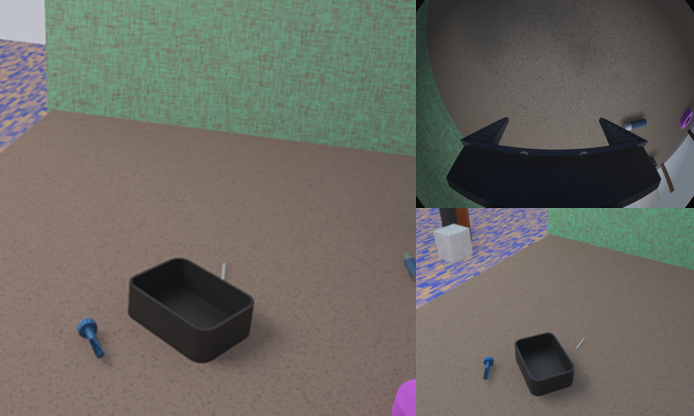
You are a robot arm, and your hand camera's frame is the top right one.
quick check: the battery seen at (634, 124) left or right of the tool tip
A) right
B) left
A) right
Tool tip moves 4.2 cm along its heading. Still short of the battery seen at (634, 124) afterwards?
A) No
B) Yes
A) No
